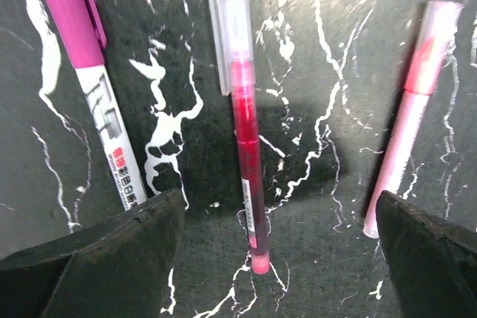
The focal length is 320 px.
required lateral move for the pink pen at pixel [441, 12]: Right.
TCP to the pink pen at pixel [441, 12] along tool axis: 5.4 cm.
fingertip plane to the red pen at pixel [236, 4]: 3.9 cm.
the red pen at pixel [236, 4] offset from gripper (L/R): 1.6 cm left.
